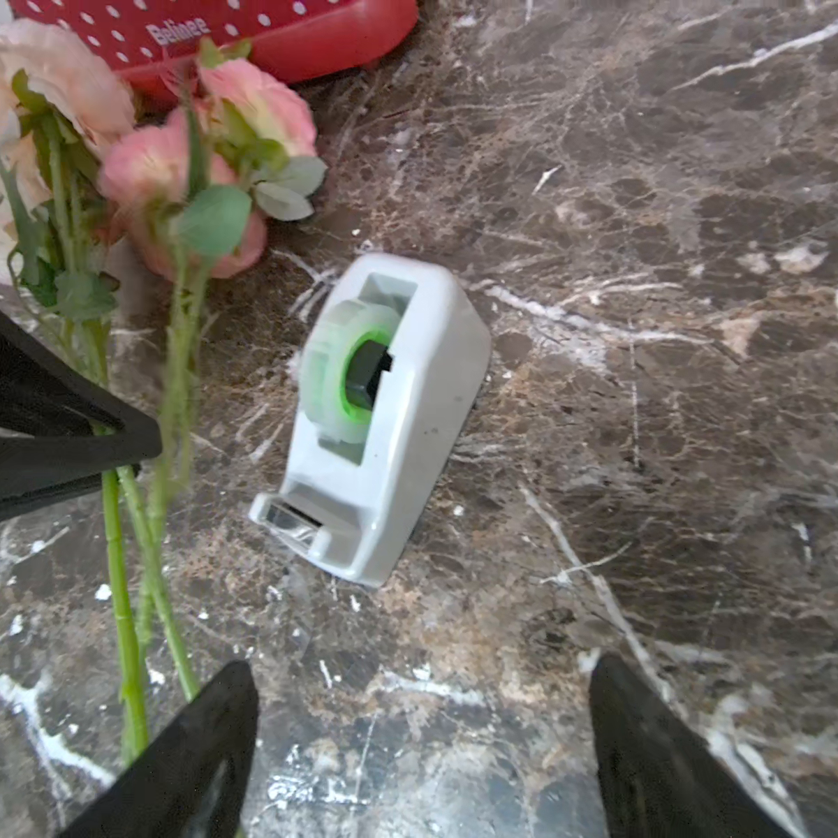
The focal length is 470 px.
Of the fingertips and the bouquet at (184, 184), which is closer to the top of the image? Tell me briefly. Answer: The bouquet at (184, 184) is nearer the top of the image than the fingertips.
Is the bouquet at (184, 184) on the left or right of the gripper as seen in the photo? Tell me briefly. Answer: The bouquet at (184, 184) is positioned to the gripper's left.
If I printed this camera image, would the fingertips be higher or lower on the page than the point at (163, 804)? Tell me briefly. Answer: In the camera image, the fingertips appear higher than the point at (163, 804).
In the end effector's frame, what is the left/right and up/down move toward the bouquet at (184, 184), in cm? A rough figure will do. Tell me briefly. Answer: You'd move 11 cm to the left and 8 cm up.
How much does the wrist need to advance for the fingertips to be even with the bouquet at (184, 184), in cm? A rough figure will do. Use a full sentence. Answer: For the fingertips to be even with the bouquet at (184, 184), the arm must advance 18 cm.
